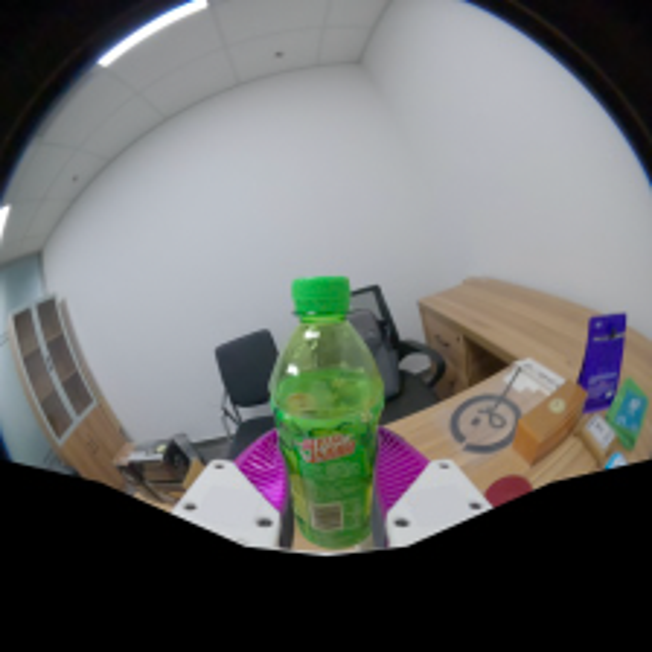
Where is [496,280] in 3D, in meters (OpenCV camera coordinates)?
(0.857, -0.222, 1.071)

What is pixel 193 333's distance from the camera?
1540 millimetres

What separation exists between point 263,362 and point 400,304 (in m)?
0.929

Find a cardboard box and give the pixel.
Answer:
(545, 417)

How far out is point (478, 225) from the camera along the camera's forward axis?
1089 millimetres

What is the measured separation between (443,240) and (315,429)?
1.756 metres

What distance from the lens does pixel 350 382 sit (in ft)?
0.311

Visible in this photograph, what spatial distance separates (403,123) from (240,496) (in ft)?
6.334

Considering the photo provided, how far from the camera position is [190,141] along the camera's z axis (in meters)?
1.185

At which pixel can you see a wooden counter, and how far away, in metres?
[513, 315], 0.708 metres

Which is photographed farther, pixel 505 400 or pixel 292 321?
pixel 292 321

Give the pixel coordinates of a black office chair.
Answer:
[248, 368]

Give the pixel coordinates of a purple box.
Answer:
(603, 362)

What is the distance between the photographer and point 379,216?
1.459 m

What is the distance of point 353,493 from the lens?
0.101m

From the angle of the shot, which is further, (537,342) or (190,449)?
(190,449)

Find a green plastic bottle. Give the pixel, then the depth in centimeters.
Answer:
[330, 417], 9.1 centimeters

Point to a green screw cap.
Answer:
[321,295]

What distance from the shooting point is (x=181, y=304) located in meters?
1.484

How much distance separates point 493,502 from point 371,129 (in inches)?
74.02

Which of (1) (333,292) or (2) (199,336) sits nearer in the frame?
(1) (333,292)

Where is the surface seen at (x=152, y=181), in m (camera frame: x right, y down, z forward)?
(-1.223, -0.999, 1.229)

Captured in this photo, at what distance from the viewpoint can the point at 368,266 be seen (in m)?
1.532
